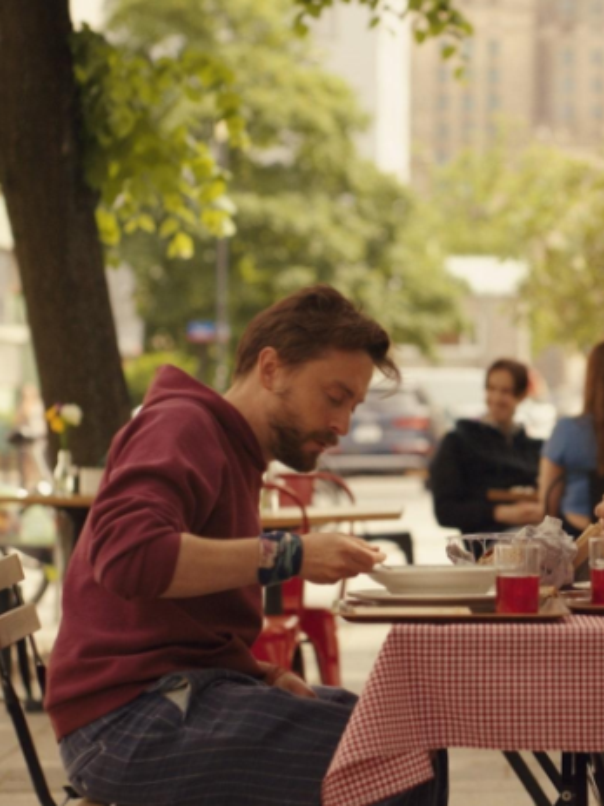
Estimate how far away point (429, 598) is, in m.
3.80
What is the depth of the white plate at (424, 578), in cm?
383.8
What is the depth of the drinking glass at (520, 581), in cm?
364.6
